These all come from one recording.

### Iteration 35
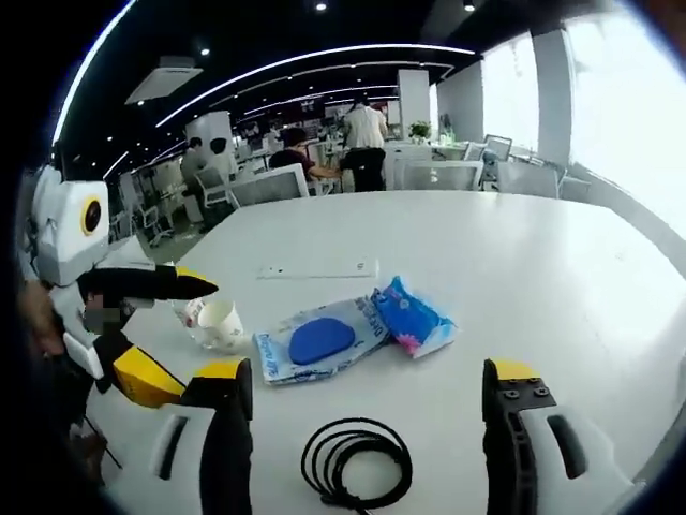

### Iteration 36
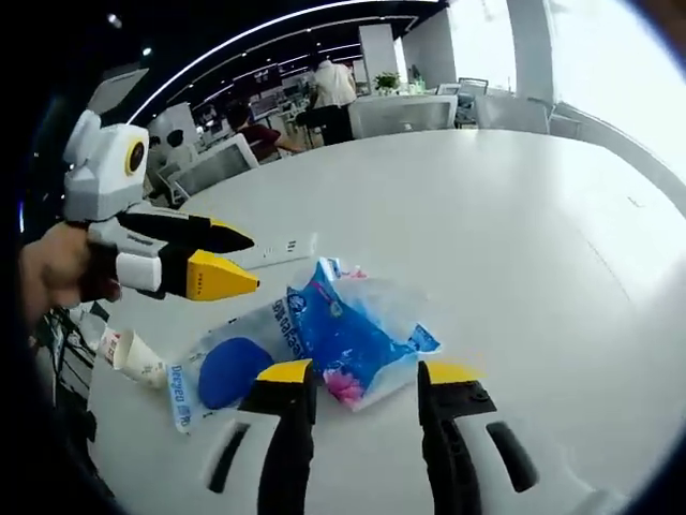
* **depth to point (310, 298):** 22.3 centimetres
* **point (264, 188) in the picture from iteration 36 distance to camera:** 61.2 centimetres
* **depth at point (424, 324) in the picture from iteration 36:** 23.0 centimetres
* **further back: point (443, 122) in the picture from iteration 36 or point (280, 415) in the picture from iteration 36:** Point (443, 122) in the picture from iteration 36
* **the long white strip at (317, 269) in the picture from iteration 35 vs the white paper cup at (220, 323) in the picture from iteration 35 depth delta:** 24.6 centimetres
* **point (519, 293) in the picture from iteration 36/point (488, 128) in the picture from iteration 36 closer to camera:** Point (519, 293) in the picture from iteration 36
